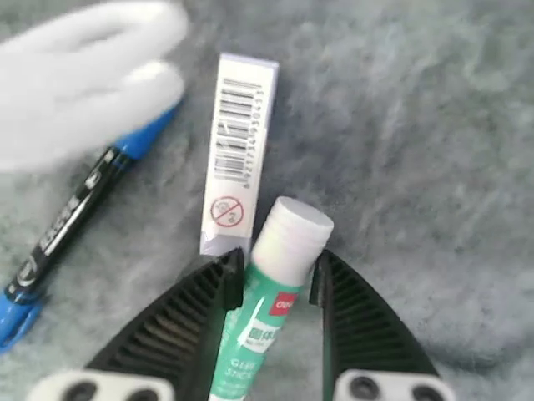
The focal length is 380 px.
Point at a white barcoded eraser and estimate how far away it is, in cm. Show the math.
Location: (238, 159)
Edge pixels: (209, 153), (263, 161)
Size in the image = sqrt((263 - 209)^2 + (161 - 153)^2) = 55 px
Physical size ≈ 1.9 cm
Distance = focal length * physical size / size in the image = 380 * 1.9 / 55 = 13.1 cm
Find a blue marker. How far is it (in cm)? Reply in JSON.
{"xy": [62, 226], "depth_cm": 14.2}
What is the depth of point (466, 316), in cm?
13.6
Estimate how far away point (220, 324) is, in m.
0.11
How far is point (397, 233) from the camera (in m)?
0.13
